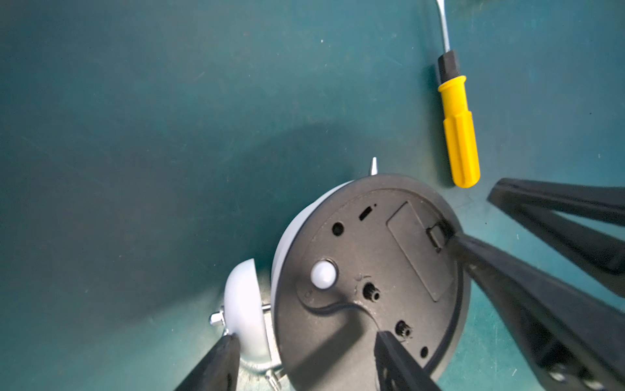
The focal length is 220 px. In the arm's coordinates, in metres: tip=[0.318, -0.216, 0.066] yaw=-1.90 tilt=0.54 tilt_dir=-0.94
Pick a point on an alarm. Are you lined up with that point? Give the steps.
Alarm: at (355, 243)
Where the gripper would land: (308, 333)
Offset right in the image ≈ 0.024 m
Offset up in the image ≈ 0.035 m
Image right, in the arm's axes = (cos(yaw), sin(yaw)) = (cos(-1.90), sin(-1.90)) = (-0.323, -0.946)
Image up, in the arm's axes = (-sin(yaw), cos(yaw)) = (0.946, -0.323)
Move = offset right · image right + offset up · image up = 0.024 · (-0.323, -0.946) + 0.035 · (0.946, -0.323) = (0.025, -0.034) m
New position = tip + move = (0.318, -0.216) + (0.025, -0.034) = (0.343, -0.250) m
Distance to move = √(0.025² + (-0.034)²) = 0.042 m
Lined up (within 0.02 m)? 0.042 ≥ 0.02, so no
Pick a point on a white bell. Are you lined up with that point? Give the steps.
White bell: at (241, 304)
Where the gripper would land: (308, 333)
Offset right in the image ≈ -0.027 m
Offset up in the image ≈ 0.010 m
Image right, in the arm's axes = (cos(yaw), sin(yaw)) = (cos(-1.90), sin(-1.90)) = (-0.323, -0.946)
Image up, in the arm's axes = (-sin(yaw), cos(yaw)) = (0.946, -0.323)
Move = offset right · image right + offset up · image up = -0.027 · (-0.323, -0.946) + 0.010 · (0.946, -0.323) = (0.018, 0.022) m
New position = tip + move = (0.318, -0.216) + (0.018, 0.022) = (0.336, -0.194) m
Distance to move = √(0.018² + 0.022²) = 0.028 m
Lined up (within 0.02 m)? 0.028 ≥ 0.02, so no
